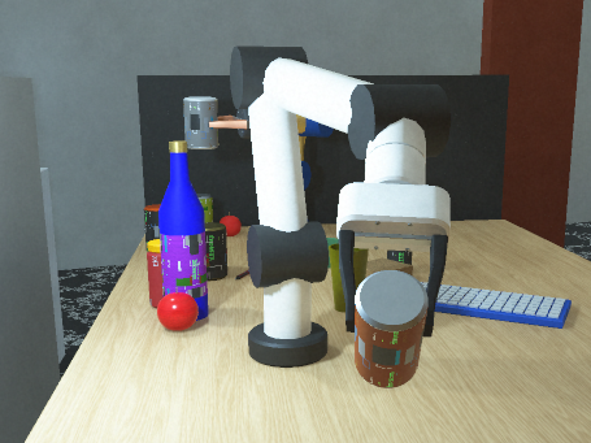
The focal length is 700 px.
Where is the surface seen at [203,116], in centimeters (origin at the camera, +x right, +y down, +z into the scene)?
(-20.0, -22.9, 154.1)

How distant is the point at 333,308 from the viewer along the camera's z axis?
1.25 meters

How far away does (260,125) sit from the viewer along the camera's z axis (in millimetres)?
1008

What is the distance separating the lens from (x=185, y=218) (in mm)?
1157

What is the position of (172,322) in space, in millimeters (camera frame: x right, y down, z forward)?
(-197, 162, 1120)

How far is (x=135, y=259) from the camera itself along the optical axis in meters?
1.64

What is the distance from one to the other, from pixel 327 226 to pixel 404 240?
1.25 m

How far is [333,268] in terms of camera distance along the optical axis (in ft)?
4.00

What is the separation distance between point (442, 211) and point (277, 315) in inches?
13.96

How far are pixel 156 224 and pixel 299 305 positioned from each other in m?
0.75

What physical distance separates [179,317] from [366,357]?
52.0 cm

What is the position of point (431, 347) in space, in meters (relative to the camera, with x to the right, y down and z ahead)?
(0.209, 0.193, 1.056)

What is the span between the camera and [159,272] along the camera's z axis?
1.24 meters

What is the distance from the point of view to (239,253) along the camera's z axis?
167.4 cm

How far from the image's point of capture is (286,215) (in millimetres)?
986

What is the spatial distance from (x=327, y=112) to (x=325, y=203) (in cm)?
116.9

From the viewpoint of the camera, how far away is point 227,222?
1843 mm
